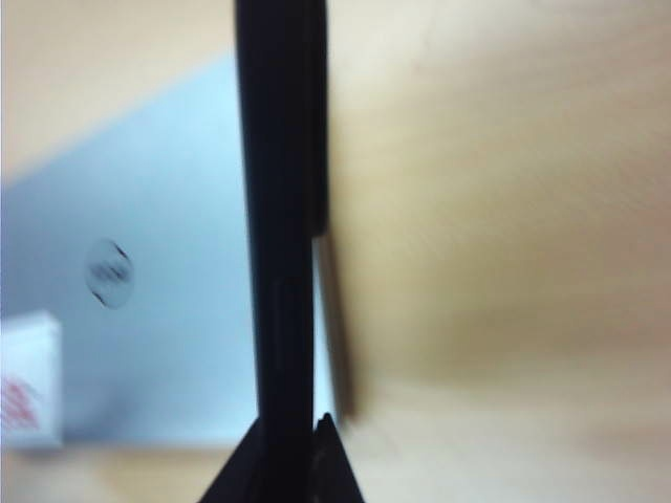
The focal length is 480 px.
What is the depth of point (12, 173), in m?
0.46
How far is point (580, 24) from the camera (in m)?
0.20
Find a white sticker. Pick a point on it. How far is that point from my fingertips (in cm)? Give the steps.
Where the fingertips would meet: pixel (296, 435), depth ~ 9.6 cm
White sticker: pixel (31, 335), depth ~ 36.7 cm
Forward = object depth - fingertip depth = 36.7 - 9.6 = 27.1 cm
Right of the fingertips ~ -22.9 cm
Down from the fingertips ~ 2.9 cm
Straight-line distance = sqrt(forward**2 + right**2 + down**2) = sqrt(27.1**2 + (-22.9)**2 + 2.9**2) = 35.6 cm
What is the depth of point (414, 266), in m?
0.23
